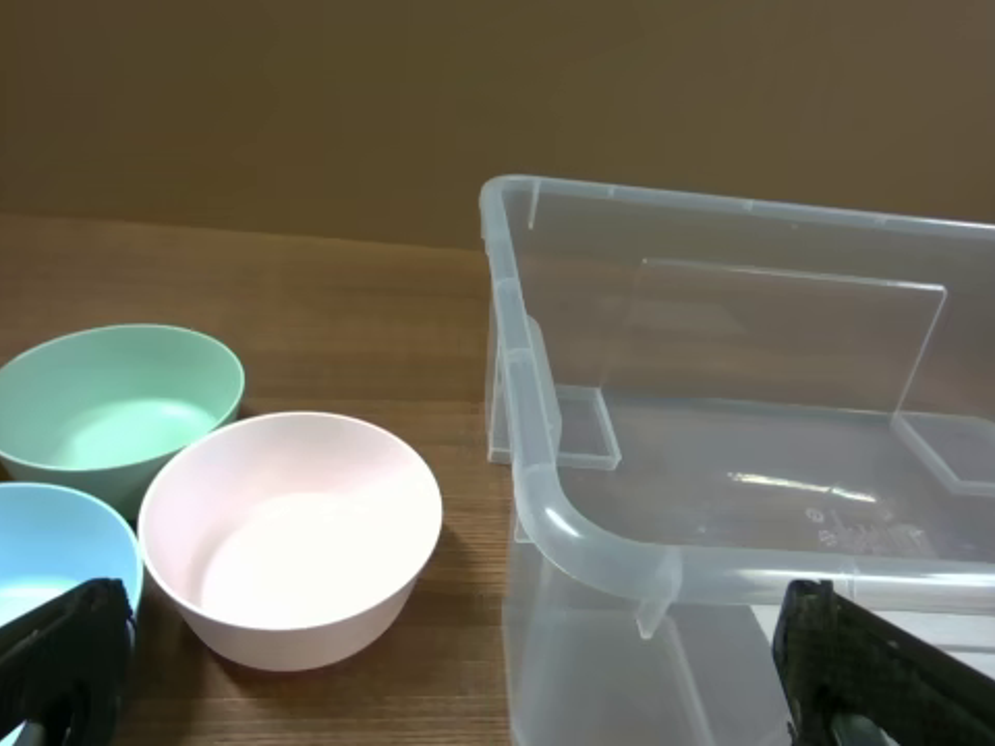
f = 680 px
Input: Is the pale pink cup most distant from the right or left edge of the photo?
Output: Right.
Input: Within the frame, could more equal-width items be lined up side by side to the right of the pale pink cup than to its left?
Output: Yes.
